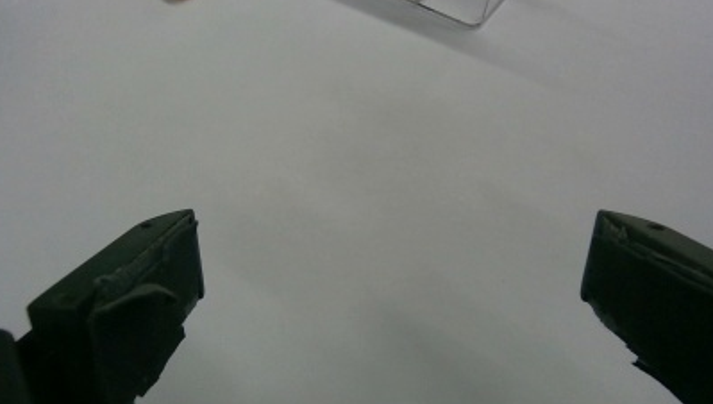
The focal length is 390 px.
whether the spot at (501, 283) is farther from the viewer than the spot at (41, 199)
No
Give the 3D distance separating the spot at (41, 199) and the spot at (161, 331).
~17.4 centimetres
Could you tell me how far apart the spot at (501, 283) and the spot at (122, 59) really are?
~24.8 centimetres
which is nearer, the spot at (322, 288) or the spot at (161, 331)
The spot at (161, 331)
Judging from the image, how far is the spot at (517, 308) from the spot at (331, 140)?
~11.8 centimetres
